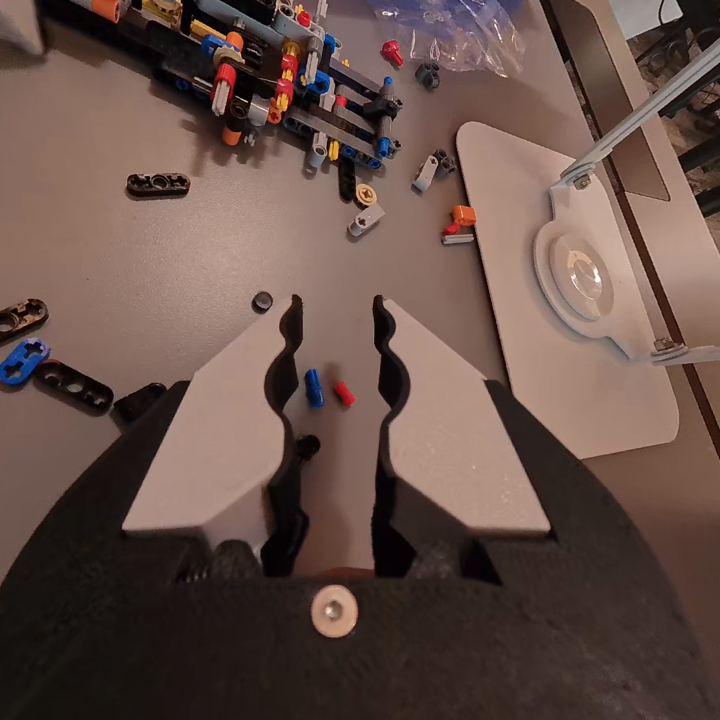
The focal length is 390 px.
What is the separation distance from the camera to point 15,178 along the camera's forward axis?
126 millimetres

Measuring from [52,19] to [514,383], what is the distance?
0.267m

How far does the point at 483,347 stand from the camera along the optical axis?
222 mm

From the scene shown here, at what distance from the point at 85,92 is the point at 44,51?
0.066ft

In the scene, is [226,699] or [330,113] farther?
[330,113]

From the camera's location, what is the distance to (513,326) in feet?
0.767

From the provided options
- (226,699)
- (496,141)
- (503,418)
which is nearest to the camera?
(226,699)

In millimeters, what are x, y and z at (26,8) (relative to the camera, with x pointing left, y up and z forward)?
(116, 123, 125)

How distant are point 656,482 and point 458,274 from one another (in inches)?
7.48

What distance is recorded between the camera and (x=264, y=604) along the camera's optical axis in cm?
5.1

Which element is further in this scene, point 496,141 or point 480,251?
point 496,141

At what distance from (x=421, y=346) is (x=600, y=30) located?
0.574m

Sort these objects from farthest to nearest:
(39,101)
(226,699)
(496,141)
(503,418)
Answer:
1. (496,141)
2. (39,101)
3. (503,418)
4. (226,699)

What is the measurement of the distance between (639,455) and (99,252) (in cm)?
32.0

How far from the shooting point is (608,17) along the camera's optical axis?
477 millimetres

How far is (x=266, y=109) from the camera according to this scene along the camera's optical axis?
162mm

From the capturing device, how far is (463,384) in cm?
9.5

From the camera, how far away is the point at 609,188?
0.352 m

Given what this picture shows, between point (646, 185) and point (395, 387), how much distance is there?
1.433ft

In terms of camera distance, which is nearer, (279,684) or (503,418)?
(279,684)

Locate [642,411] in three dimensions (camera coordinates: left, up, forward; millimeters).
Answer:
(-189, -33, 277)

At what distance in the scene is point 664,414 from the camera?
29.0 cm

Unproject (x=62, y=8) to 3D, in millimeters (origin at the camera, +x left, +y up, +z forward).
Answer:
(117, 139, 141)
